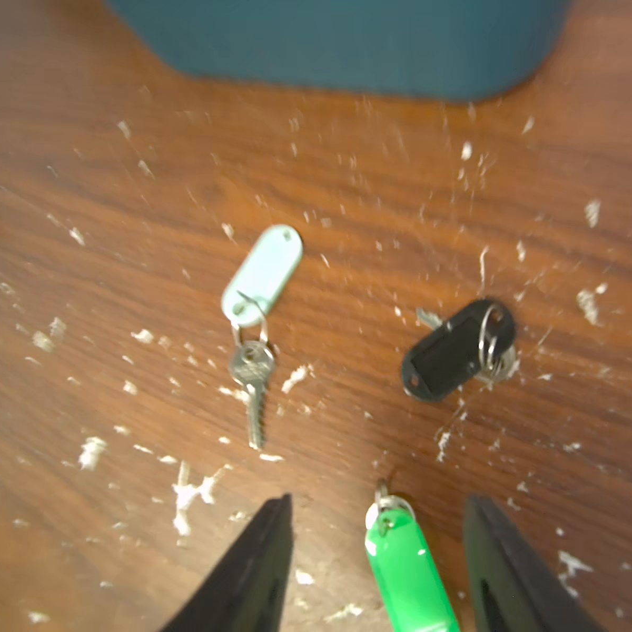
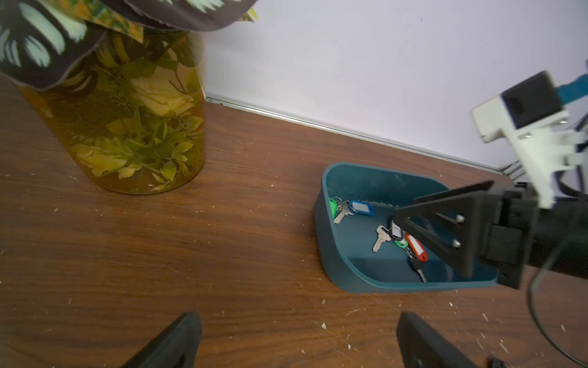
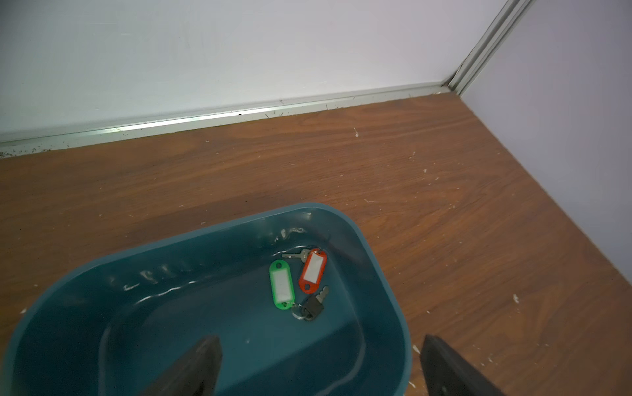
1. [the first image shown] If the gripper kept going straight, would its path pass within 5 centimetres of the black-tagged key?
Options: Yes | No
Yes
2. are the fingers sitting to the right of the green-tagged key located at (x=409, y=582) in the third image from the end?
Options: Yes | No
No
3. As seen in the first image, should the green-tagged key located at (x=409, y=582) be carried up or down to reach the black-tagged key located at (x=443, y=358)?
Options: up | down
up
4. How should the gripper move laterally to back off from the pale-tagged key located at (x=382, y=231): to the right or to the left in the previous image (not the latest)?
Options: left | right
left
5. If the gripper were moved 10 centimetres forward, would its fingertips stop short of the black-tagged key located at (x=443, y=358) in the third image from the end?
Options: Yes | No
No
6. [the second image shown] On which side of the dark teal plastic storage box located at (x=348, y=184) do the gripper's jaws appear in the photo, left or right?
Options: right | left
left
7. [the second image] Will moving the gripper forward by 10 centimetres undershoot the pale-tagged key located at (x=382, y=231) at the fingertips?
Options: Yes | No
Yes
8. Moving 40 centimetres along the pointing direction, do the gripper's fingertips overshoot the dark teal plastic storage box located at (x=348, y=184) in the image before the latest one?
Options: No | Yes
Yes
